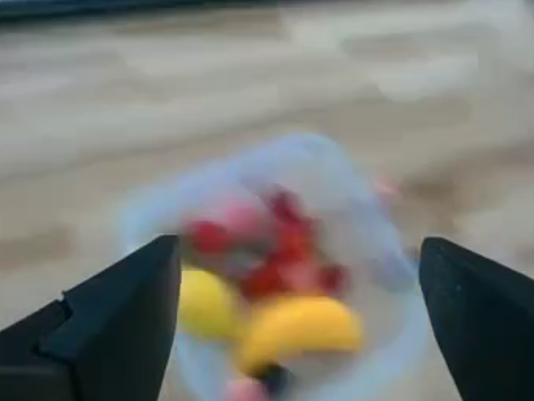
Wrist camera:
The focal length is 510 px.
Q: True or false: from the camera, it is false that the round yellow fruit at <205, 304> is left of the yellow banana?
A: False.
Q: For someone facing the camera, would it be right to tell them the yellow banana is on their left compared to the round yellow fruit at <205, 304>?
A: Yes.
